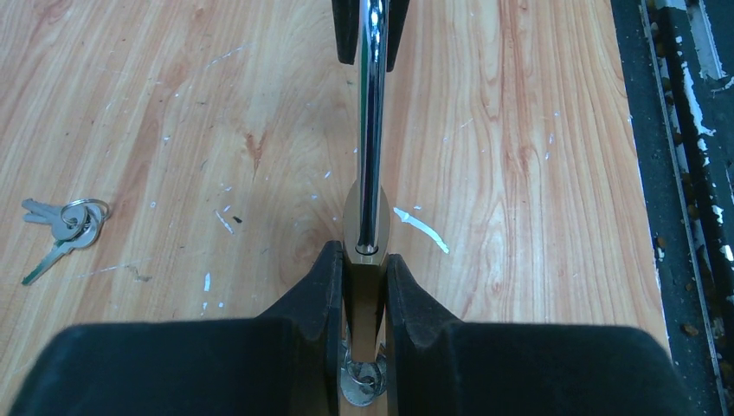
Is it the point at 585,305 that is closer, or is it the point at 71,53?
the point at 585,305

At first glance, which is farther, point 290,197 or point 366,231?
point 290,197

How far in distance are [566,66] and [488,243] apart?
0.12 meters

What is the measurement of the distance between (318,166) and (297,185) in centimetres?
1.5

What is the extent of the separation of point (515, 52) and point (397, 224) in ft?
0.42

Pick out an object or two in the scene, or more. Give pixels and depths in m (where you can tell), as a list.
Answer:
- light wooden table (537, 173): 0.191 m
- ring (65, 227)

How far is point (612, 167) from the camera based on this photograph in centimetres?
19.0

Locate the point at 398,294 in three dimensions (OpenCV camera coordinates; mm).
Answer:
(7, 22, 99)

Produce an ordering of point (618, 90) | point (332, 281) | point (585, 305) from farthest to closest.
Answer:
point (618, 90) → point (585, 305) → point (332, 281)

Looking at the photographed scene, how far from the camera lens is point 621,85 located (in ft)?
0.68

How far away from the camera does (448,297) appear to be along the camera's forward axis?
0.17m

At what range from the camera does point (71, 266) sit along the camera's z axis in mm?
184

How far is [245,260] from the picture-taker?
0.595ft

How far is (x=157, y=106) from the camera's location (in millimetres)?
216

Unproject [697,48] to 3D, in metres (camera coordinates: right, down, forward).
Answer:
(0.188, -0.095, 0.215)

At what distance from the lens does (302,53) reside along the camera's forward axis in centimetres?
22.5

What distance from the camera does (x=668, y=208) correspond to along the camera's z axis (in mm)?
198

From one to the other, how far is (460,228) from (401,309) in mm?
102
